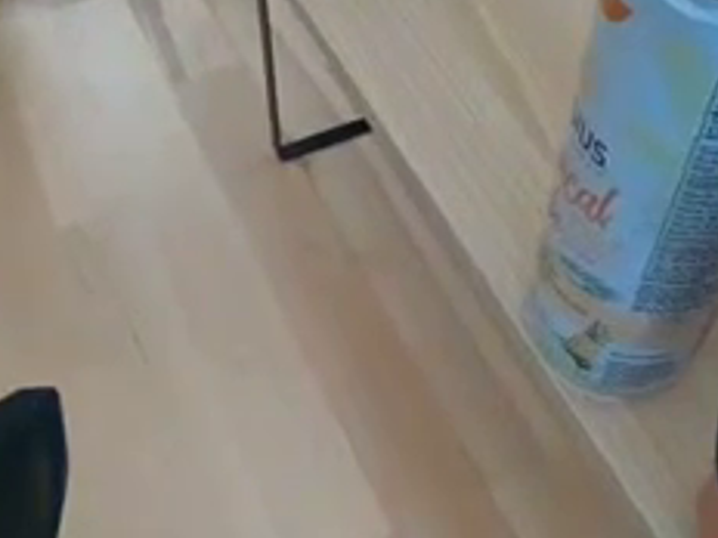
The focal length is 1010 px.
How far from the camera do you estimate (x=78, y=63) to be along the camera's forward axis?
636mm

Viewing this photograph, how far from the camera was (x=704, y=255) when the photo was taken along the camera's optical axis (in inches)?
10.34

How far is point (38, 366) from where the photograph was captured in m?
0.500

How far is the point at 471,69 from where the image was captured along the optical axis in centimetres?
41.5

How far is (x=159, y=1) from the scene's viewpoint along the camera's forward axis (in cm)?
67.4

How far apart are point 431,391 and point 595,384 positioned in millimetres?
180

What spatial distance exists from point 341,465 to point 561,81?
0.647ft

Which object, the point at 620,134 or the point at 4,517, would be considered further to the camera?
the point at 620,134

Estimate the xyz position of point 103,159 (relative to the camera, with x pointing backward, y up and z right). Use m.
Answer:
(-0.585, 0.064, -0.151)

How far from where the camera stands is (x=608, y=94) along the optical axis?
23.9 centimetres

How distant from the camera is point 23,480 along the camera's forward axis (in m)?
0.090

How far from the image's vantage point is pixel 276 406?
48.6 centimetres

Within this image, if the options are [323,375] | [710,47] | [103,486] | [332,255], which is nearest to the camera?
[710,47]

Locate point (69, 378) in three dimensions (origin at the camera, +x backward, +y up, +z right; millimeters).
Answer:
(-495, -55, -145)

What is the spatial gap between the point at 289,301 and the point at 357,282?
0.122 ft

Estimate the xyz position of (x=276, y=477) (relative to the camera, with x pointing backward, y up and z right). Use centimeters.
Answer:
(-46.4, -9.7, -3.9)

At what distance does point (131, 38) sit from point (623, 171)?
1.546 ft

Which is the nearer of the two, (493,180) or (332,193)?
(493,180)

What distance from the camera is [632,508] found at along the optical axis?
0.994 feet

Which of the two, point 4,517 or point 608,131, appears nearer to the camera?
point 4,517

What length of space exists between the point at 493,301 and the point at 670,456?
77 mm

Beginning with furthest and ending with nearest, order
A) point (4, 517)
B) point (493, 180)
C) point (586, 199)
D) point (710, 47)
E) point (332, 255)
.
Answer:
point (332, 255), point (493, 180), point (586, 199), point (710, 47), point (4, 517)
